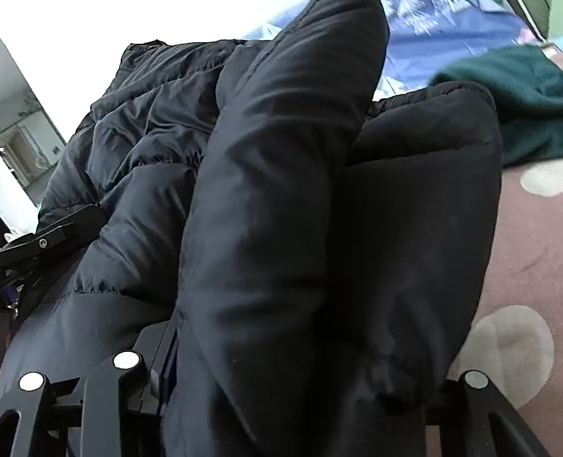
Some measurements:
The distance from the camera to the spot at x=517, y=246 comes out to 0.221 metres.
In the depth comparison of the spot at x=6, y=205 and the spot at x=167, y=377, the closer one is the spot at x=167, y=377.
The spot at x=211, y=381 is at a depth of 0.064 metres.
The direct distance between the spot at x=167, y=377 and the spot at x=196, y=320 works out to 0.021 metres.
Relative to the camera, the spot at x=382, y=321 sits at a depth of 0.074 metres.
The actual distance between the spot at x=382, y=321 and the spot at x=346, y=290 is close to 0.012 metres.
